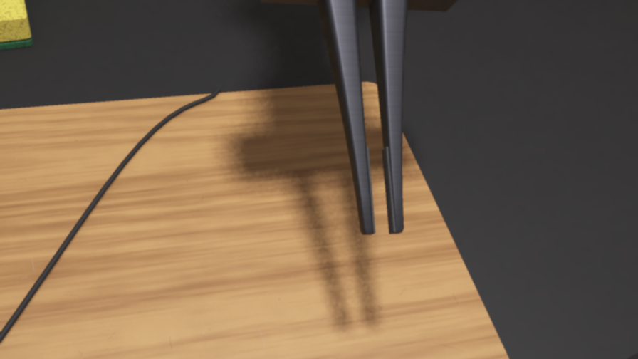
Q: Please report the distance between the lens and the surface at (525, 27).
A: approximately 25.0in
Q: Depth-wise, which is further back, the surface at (234, 308) or the surface at (341, 47)?
A: the surface at (234, 308)
Q: What distance is the surface at (491, 1) from the camera at?
A: approximately 26.0in
Q: Find the depth of the surface at (274, 349).
A: approximately 15.3in
Q: Has the surface at (370, 220) got more than 27in of space between it and the camera?
A: no
